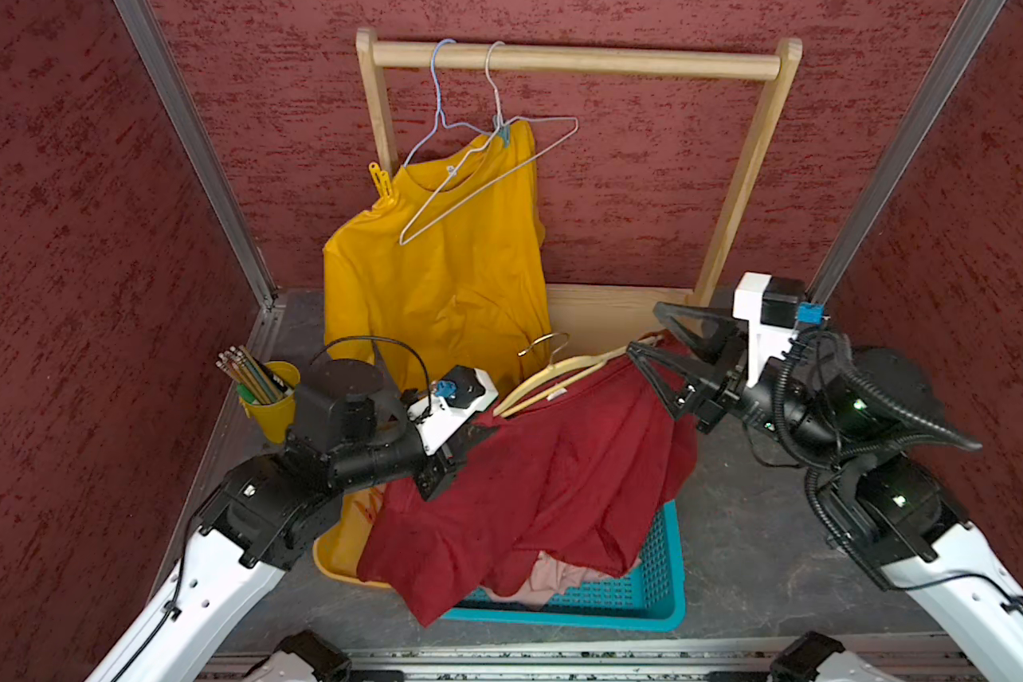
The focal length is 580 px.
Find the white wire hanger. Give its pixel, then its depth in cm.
(524, 162), 91.7 cm
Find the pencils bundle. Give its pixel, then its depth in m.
(241, 365), 0.895 m
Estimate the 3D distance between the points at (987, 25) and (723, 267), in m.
0.483
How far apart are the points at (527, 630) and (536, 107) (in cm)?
79.8
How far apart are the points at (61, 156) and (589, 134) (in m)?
0.737
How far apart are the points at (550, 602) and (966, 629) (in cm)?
51.4
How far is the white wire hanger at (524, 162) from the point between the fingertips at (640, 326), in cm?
47.3
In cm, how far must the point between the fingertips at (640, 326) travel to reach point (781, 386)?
13.3
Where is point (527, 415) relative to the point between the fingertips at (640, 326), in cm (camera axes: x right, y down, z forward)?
-10.6, 9.7, 10.2
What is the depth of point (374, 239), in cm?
76.7
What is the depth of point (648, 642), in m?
0.818
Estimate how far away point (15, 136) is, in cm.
64.1
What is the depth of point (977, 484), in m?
0.845
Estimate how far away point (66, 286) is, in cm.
71.6
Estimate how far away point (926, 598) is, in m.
0.445
